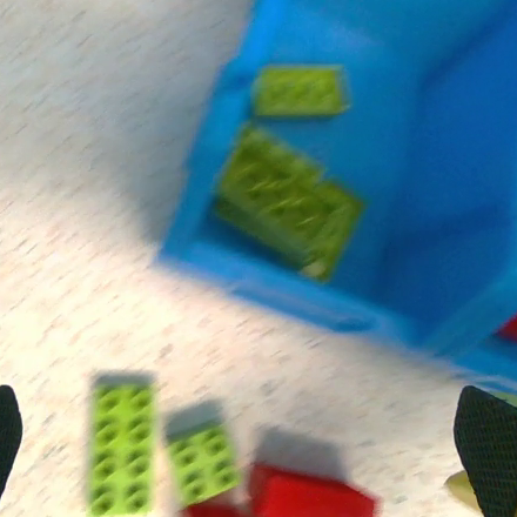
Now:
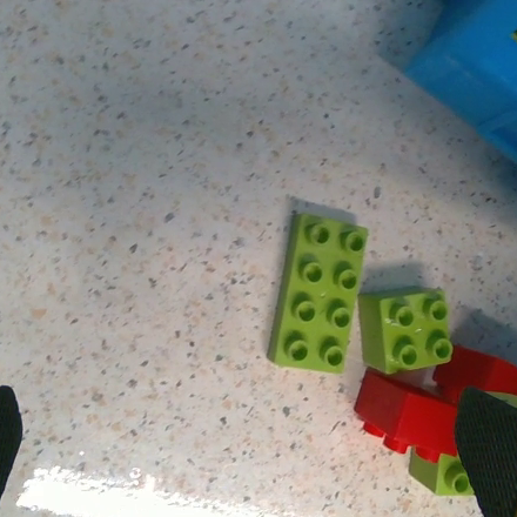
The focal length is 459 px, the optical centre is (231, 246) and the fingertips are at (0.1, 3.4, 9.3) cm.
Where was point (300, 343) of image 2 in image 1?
[105, 496]
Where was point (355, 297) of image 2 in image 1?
[157, 443]
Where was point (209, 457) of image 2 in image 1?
out of view
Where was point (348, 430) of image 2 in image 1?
out of view
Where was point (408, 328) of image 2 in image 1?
[194, 465]
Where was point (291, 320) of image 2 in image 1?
[98, 476]
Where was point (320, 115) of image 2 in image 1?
[108, 300]
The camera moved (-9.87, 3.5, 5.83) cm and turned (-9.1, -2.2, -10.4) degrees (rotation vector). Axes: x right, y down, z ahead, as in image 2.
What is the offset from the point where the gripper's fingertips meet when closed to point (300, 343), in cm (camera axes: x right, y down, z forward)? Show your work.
Same point in image 1: (105, 496)
Lens distortion: small
Corrected for the turn = (105, 496) rotated by (9.1, 2.2, 10.4) degrees = (98, 384)
Parallax in x = 98 − 300 = -202 px
Pixels from centre = 98 − 231 = -133 px
Depth = (focal length × move right − pixels from centre × move ahead) ÷ parallax = (459 × (-9.87) − (-133) × 5.83) ÷ (-202) = (-4530.33 − (-775.39)) ÷ (-202) = -3754.94 ÷ (-202) = 18.6 cm
Right of the camera = (x − centre x) × depth ÷ focal length = (300 − 231) × 18.6 ÷ 459 = 2.8 cm
Down from the camera = (y − centre y) × depth ÷ focal length = (343 − 246) × 18.6 ÷ 459 = 3.9 cm
Offset = (right, down, depth) − fingertips = (2.8, 3.9, 18.6) − (0.1, 3.4, 9.3) = (2.7, 0.5, 9.3) cm
If I closed now, would that point be between the fingertips? no
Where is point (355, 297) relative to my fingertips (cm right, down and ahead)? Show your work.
Same point in image 1: (157, 443)
Lens distortion: small
Corrected for the turn = (157, 443) rotated by (9.1, 2.2, 10.4) degrees = (152, 347)
Parallax in x = 152 − 355 = -203 px
Pixels from centre = 152 − 231 = -79 px
Depth = (focal length × move right − pixels from centre × move ahead) ÷ parallax = (459 × (-9.87) − (-79) × 5.83) ÷ (-203) = (-4530.33 − (-460.57)) ÷ (-203) = -4069.76 ÷ (-203) = 20.0 cm
Right of the camera = (x − centre x) × depth ÷ focal length = (355 − 231) × 20.0 ÷ 459 = 5.4 cm
Down from the camera = (y − centre y) × depth ÷ focal length = (297 − 246) × 20.0 ÷ 459 = 2.2 cm
Offset = (right, down, depth) − fingertips = (5.4, 2.2, 20.0) − (0.1, 3.4, 9.3) = (5.3, -1.2, 10.7) cm
If I closed now, would that point be between the fingertips? no
